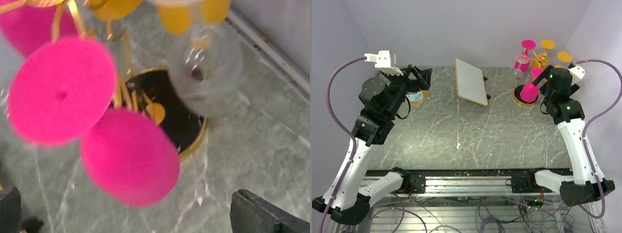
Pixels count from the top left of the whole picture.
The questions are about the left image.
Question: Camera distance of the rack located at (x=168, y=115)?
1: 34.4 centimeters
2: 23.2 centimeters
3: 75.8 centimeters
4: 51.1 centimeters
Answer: 4

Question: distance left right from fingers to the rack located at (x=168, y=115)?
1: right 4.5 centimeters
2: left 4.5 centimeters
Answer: 1

